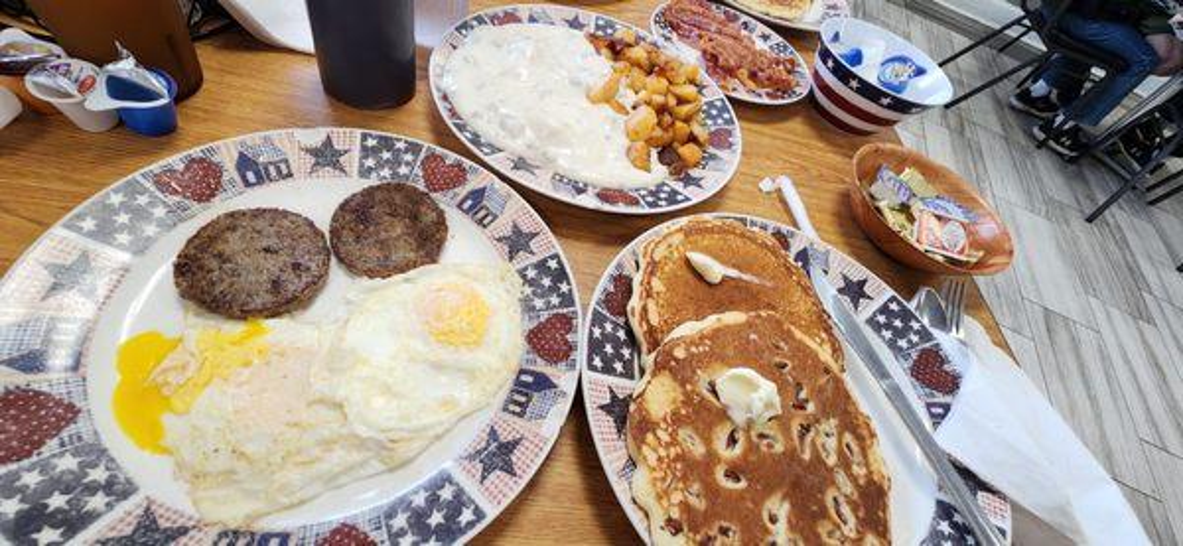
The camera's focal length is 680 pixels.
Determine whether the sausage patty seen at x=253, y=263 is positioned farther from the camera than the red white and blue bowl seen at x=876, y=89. nope
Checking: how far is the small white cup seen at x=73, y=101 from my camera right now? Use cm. 35.3 cm
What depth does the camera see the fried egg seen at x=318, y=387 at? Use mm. 316 mm
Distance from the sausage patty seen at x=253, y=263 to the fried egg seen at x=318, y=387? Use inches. 3.1 in
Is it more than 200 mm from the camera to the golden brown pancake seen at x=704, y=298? yep
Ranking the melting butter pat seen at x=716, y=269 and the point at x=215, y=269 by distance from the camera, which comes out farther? the melting butter pat seen at x=716, y=269
